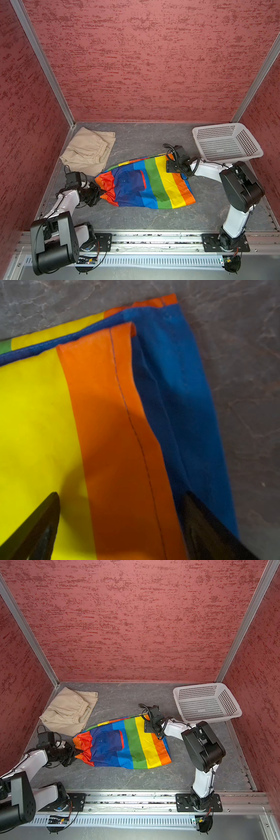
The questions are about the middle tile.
- How much higher or lower than the tool line is the orange hem strip at x=115, y=407, as seen by the wrist camera?
[A] 4.9 cm up
[B] 4.9 cm down
- A
- How far away along the pointing direction is the orange hem strip at x=115, y=407 from the gripper fingertips (centimeters)?
- 1.5 cm
